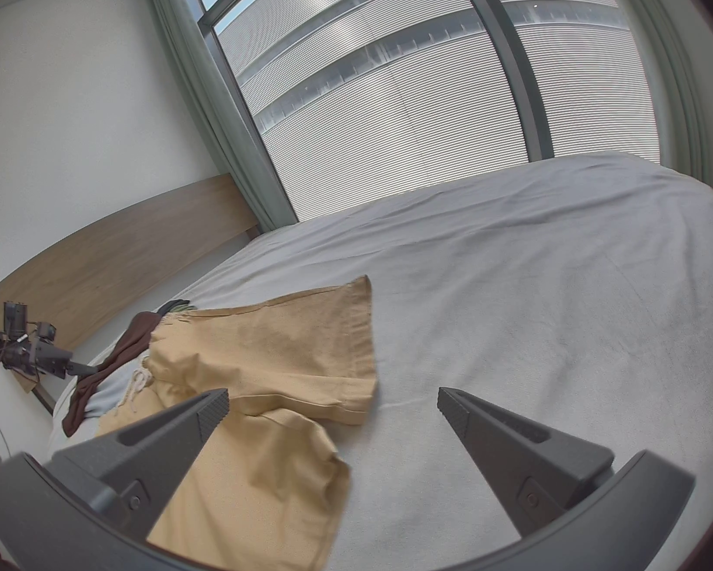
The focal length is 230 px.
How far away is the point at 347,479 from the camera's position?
12.2cm

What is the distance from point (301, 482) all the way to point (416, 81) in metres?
1.318

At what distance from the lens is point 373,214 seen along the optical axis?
0.765 m

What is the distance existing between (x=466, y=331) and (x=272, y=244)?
0.925 m

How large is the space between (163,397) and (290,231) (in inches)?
38.03

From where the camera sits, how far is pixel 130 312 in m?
0.681

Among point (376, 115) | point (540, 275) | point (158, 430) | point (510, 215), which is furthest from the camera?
point (376, 115)

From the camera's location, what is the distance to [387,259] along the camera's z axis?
15.67 inches

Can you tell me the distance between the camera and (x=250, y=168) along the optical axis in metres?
1.126

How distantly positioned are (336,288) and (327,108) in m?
1.113

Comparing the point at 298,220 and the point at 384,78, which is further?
the point at 298,220

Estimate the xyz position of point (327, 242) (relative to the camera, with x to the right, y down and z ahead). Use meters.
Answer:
(-0.080, -0.120, 0.624)

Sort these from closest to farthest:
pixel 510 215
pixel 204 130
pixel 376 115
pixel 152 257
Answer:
pixel 510 215
pixel 152 257
pixel 376 115
pixel 204 130

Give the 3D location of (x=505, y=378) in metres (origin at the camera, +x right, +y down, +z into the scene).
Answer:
(0.112, 0.069, 0.148)

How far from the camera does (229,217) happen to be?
1.183 m

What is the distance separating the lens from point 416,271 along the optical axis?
0.328 meters

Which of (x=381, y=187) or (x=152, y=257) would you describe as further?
(x=381, y=187)

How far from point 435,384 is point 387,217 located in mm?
561

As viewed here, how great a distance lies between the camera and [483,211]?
434mm

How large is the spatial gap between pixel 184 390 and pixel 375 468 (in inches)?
9.28

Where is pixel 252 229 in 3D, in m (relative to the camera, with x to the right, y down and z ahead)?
(-0.676, -0.367, 1.352)

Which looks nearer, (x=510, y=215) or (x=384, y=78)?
(x=510, y=215)

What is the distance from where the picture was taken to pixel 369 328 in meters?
0.252
